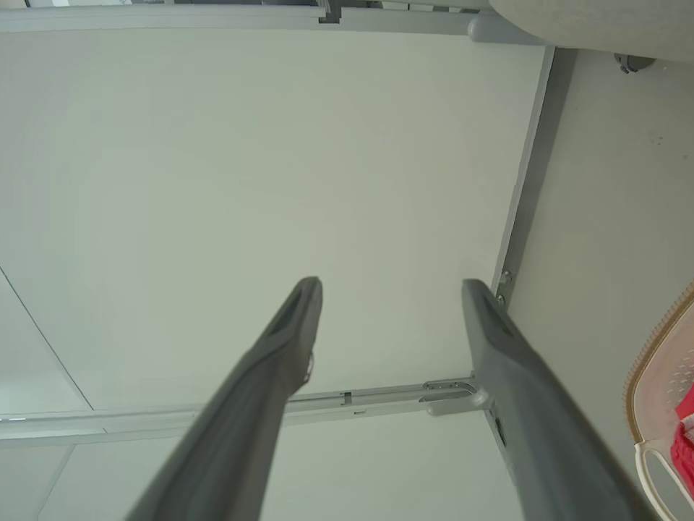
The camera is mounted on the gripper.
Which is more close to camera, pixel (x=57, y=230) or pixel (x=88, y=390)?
pixel (x=57, y=230)

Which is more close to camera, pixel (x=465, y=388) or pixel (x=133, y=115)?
pixel (x=133, y=115)

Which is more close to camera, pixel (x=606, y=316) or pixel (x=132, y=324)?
pixel (x=606, y=316)

